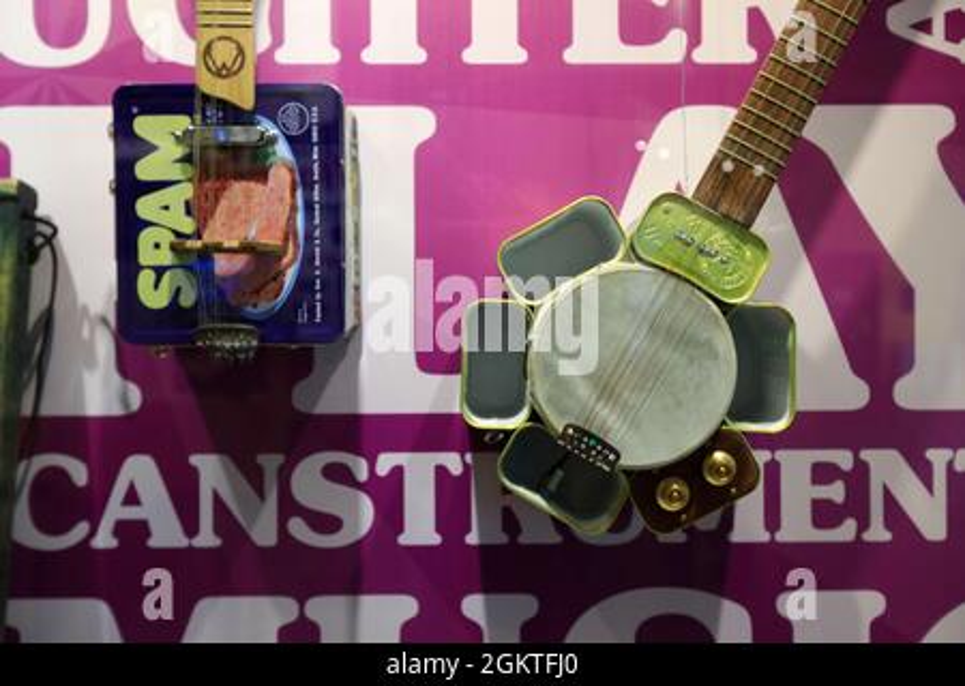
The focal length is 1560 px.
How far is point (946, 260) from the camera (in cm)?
131.3
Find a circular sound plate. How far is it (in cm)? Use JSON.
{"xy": [633, 363], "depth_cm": 121.2}
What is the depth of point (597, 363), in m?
1.212
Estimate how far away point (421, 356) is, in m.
1.310
